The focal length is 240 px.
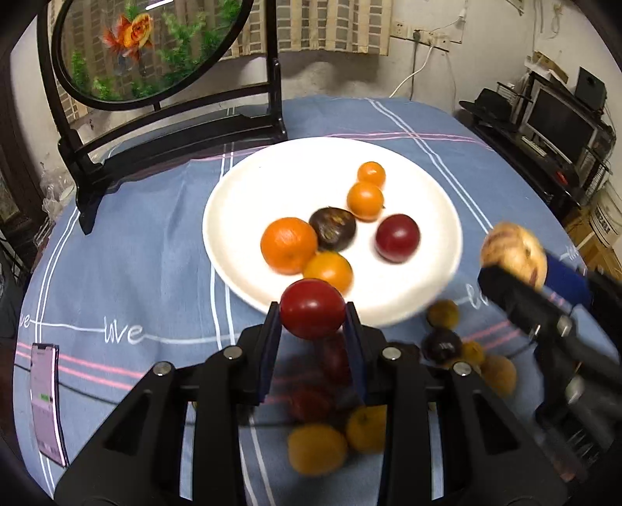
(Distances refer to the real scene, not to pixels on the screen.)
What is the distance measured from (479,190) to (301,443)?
0.363 m

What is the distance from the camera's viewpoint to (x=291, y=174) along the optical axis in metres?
0.283

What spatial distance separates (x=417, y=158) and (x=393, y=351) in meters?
0.318

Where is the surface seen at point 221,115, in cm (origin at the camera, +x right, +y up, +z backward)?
(-18.9, 28.0, -42.8)

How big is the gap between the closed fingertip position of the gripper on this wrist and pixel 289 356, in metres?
0.060

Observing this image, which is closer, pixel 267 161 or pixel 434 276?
pixel 434 276

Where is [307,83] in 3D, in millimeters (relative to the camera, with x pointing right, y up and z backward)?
(-12, 668, -810)

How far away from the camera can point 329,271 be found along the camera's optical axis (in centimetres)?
16.5

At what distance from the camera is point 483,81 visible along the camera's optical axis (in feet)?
2.652

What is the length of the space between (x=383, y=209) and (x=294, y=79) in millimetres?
841

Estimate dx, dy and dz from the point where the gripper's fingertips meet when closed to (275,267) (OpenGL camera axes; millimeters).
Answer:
(-28, 19, -57)

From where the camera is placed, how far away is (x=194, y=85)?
695 millimetres

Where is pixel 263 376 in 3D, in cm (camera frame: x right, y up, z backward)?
(-1.6, -4.6, -7.4)

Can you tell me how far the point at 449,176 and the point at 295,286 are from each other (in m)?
0.301

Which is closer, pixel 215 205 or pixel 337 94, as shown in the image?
pixel 215 205

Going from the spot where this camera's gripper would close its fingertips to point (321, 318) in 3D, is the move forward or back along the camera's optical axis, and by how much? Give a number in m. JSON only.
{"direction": "back", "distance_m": 0.026}

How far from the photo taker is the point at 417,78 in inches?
32.16

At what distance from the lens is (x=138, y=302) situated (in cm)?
18.3

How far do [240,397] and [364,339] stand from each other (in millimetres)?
51

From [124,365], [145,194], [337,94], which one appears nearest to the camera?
[124,365]

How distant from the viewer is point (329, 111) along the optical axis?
408mm

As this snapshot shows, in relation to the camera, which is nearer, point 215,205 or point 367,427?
point 367,427

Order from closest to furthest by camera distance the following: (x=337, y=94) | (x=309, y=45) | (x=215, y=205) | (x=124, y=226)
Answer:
(x=215, y=205), (x=124, y=226), (x=309, y=45), (x=337, y=94)

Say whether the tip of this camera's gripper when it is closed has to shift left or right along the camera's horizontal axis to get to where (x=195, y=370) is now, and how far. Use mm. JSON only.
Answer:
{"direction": "left", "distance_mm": 43}

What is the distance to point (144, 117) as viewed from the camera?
0.777ft

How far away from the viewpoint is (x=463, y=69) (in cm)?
76.4

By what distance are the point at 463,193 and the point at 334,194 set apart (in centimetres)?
18.0
